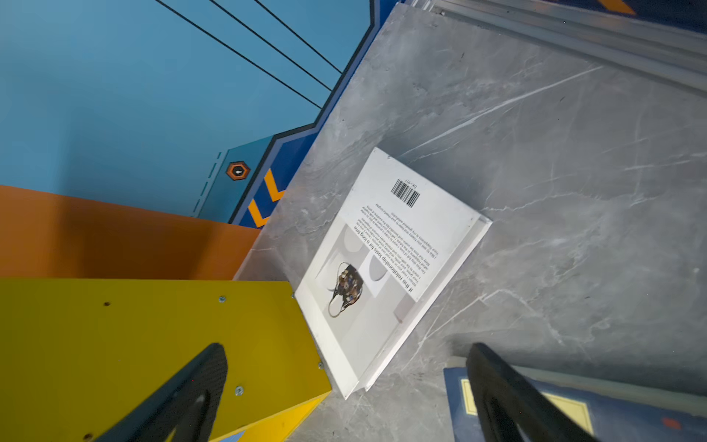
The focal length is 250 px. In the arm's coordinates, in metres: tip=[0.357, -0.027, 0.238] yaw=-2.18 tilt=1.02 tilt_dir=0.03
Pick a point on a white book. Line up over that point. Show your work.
White book: at (403, 234)
Going straight down, the gripper lands at: (499, 315)
Offset right in the image ~ -0.076 m
Offset up in the image ~ 0.082 m
Image right, in the arm's axes = (cos(yaw), sin(yaw)) = (cos(-2.18), sin(-2.18)) = (-0.572, -0.820)
Image up, in the arm's axes = (-sin(yaw), cos(yaw)) = (0.820, -0.572)
Move = offset right * image right + offset up * image up = -0.076 * (-0.572, -0.820) + 0.082 * (0.820, -0.572) = (0.111, 0.015) m
Target = tip + move = (0.357, -0.027) + (0.111, 0.015) = (0.468, -0.012) m
Distance to move = sqrt(0.111**2 + 0.015**2) = 0.112 m
Lined up already (within 0.02 m)? 0.112 >= 0.02, so no
